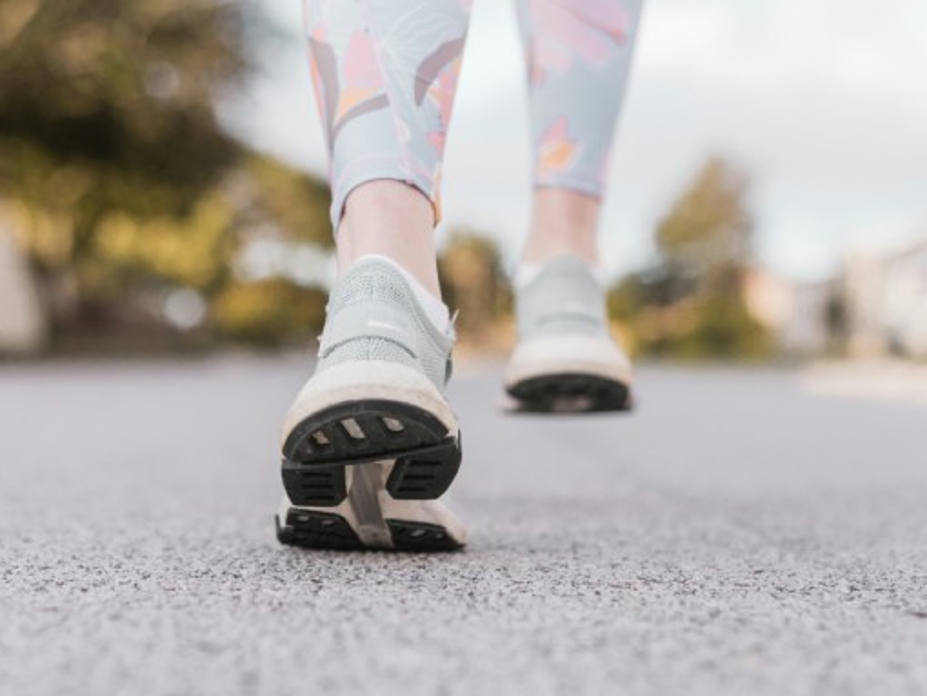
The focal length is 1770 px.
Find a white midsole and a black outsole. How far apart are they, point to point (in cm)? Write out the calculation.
White midsole: pixel (382, 509), depth ≈ 93.9 cm
Black outsole: pixel (348, 540), depth ≈ 95.5 cm
Gap in the image plane ≈ 2.6 cm
Depth gap = 95.5 − 93.9 = 1.6 cm
Total distance = √(gap in the image plane² + depth gap²) = √(2.6² + 1.6²) = 3.1 cm
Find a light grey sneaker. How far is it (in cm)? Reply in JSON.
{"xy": [371, 424], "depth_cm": 88.6}
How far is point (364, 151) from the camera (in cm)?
97.9
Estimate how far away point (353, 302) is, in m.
0.946
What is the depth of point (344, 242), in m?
0.981
